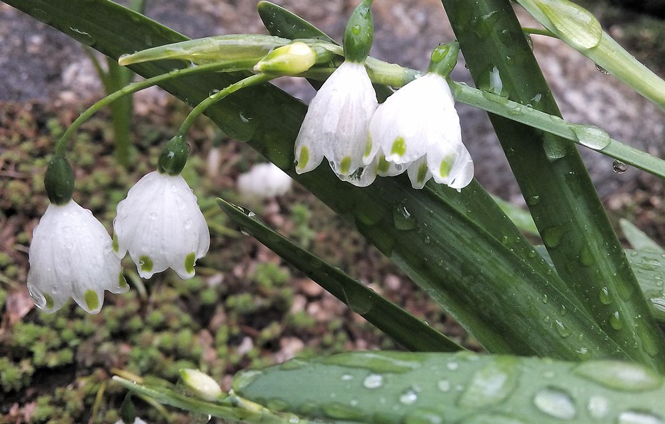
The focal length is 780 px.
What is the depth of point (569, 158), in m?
0.163
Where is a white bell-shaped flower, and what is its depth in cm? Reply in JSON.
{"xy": [338, 123], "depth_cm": 14.0}
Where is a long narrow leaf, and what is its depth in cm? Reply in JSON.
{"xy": [347, 289], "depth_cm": 16.2}
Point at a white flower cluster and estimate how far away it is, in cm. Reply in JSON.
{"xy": [98, 256], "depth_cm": 14.8}
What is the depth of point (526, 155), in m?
0.163
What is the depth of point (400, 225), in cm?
16.0
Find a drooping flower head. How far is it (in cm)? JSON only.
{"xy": [70, 251], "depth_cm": 14.6}
